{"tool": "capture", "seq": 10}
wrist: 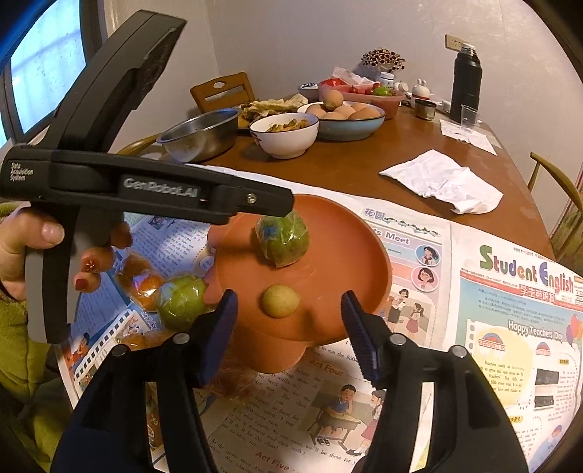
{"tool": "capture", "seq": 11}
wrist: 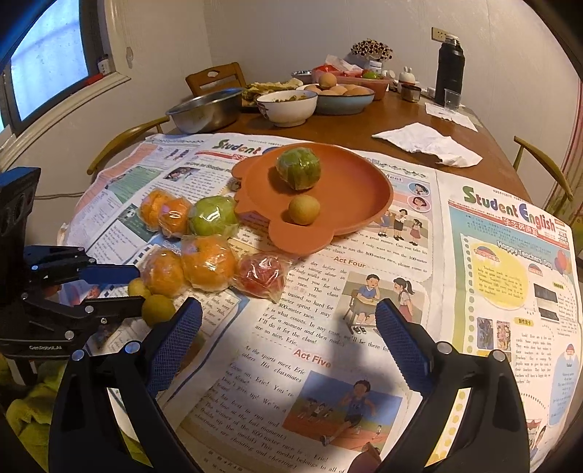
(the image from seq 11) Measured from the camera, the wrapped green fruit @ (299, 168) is 20 cm away.
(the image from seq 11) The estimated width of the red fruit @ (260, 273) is 3 cm.
